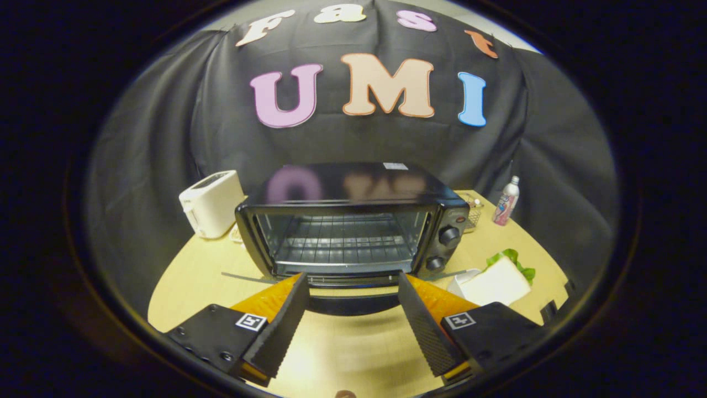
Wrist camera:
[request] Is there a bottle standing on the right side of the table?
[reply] Yes, there is.
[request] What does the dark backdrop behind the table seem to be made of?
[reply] It seems to be made of black fabric.
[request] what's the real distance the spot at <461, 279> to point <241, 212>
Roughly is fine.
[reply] about 37 centimeters
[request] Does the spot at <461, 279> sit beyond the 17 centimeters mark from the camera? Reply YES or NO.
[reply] YES
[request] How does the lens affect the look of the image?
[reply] It gives a curved fisheye view with black, dark corners around a rounded picture.
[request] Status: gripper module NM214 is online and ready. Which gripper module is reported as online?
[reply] The module reported as online is NM214.
